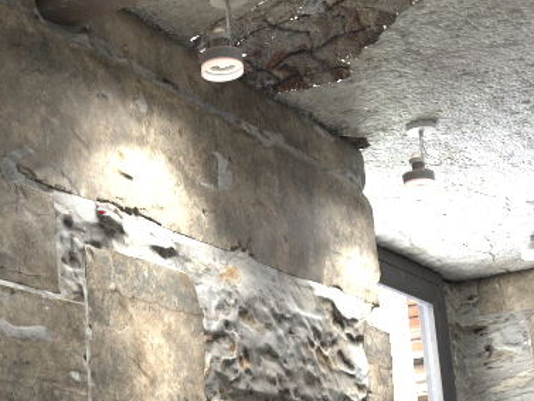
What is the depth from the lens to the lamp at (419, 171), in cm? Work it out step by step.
Edge pixels: (420, 118), (419, 200)
Physical size across the view ≈ 19.5 cm
Size in pixels = √((420 − 419)² + (200 − 118)²) = 82 px
Focal length ≈ 1260 px
Depth = focal length × physical size ÷ size in pixels = 1260 × 19.5 ÷ 82 = 299.6 cm
